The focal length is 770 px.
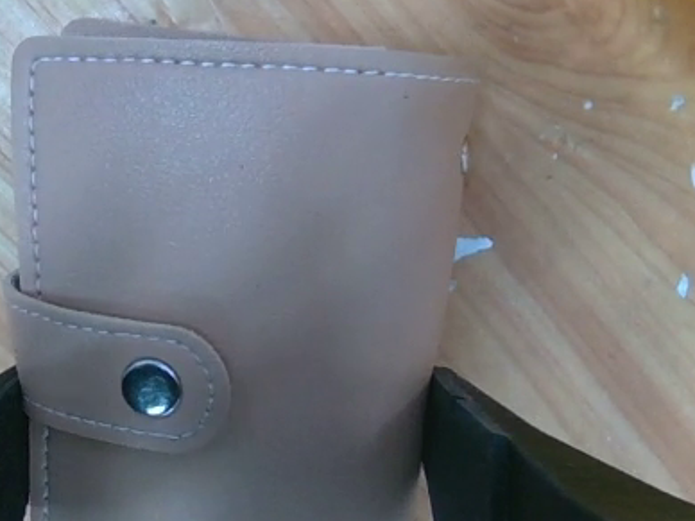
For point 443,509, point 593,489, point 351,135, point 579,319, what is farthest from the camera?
point 579,319

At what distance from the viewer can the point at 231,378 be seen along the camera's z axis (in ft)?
0.384

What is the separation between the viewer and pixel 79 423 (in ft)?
0.389

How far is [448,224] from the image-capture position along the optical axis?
5.00 inches

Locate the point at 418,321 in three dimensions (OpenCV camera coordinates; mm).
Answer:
(11, 10, 124)

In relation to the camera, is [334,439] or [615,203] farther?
[615,203]

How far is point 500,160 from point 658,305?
4.3 centimetres

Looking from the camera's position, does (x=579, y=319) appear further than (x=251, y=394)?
Yes

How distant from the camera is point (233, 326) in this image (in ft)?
0.378

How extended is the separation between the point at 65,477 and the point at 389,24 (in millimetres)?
96

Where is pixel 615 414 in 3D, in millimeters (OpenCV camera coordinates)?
(53, 31, 160)

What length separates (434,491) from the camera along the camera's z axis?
14.1 centimetres

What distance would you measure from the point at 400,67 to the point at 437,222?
2.5 centimetres

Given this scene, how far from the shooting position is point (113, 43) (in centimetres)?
11.0

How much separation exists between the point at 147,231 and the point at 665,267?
100mm

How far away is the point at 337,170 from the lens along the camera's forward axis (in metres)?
0.112

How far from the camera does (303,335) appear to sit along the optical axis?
0.117 m
